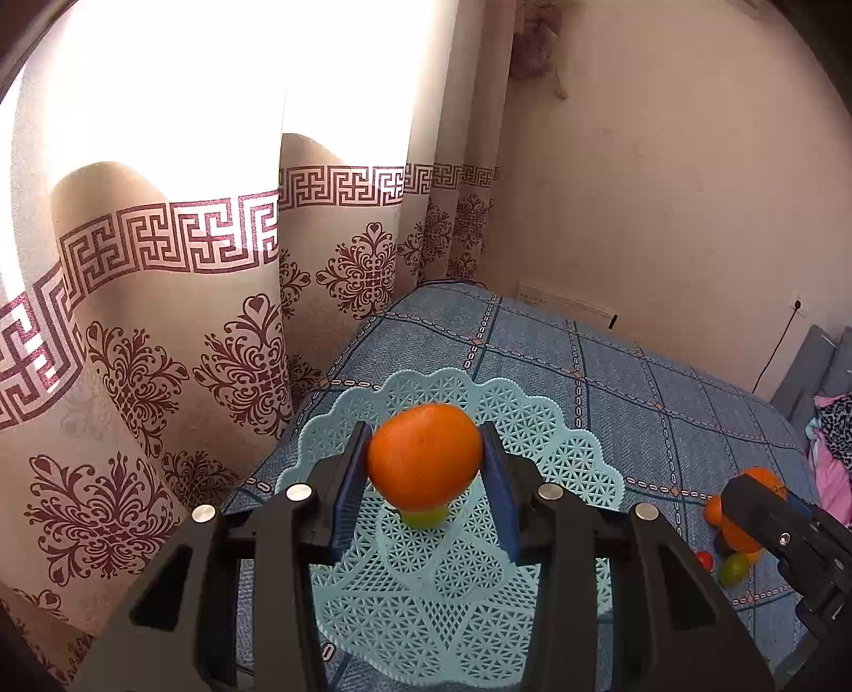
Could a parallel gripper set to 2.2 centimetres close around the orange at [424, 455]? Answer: No.
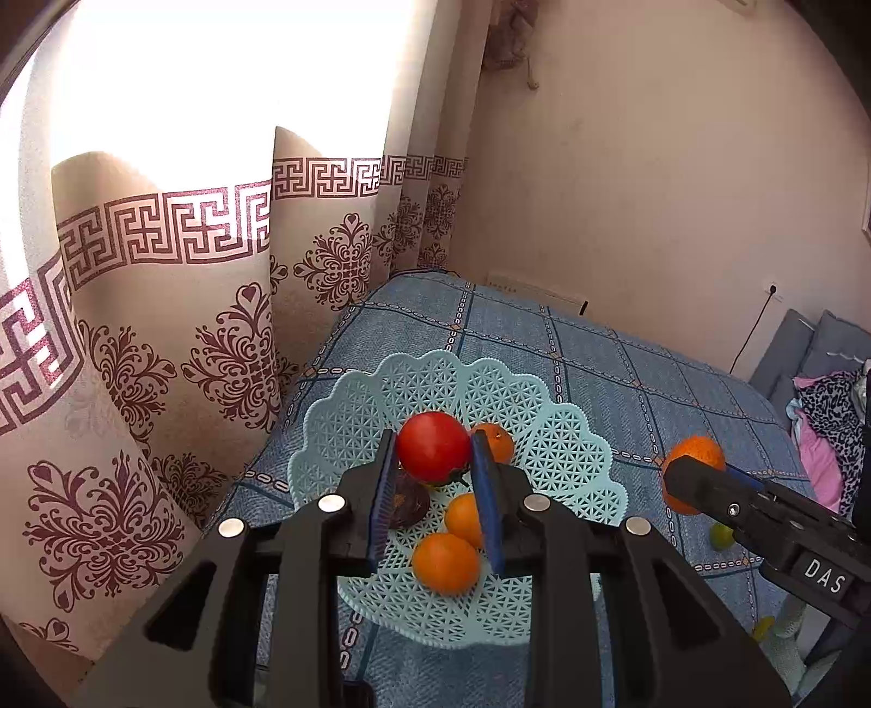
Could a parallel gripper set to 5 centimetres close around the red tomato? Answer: Yes.
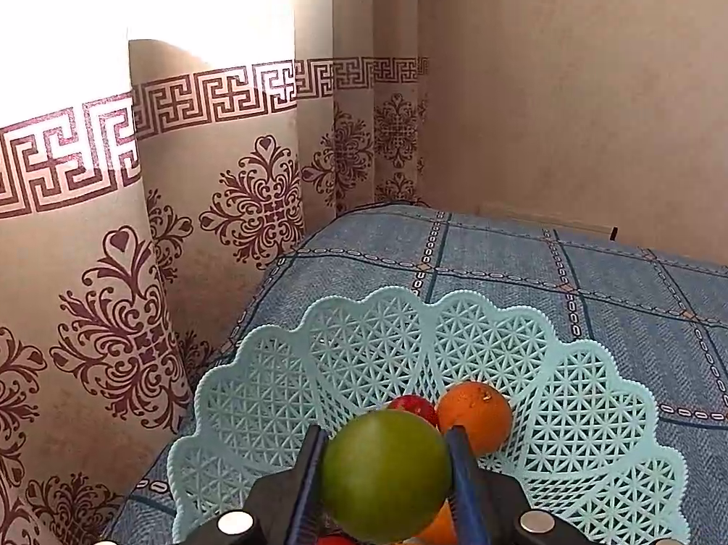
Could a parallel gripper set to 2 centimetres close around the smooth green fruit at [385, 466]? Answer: No.
